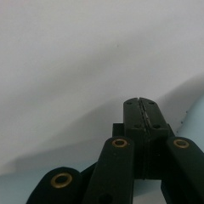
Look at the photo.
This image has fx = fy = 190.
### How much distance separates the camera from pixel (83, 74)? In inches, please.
Estimated at 5.7 inches.

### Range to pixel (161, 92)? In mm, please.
I'd say 134 millimetres.

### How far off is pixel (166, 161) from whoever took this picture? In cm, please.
It's 7.2 centimetres away.

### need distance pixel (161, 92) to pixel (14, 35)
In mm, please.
Straight line: 131 millimetres.

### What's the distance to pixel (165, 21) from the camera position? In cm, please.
15.3 centimetres from the camera.

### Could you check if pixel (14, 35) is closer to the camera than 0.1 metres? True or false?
False.

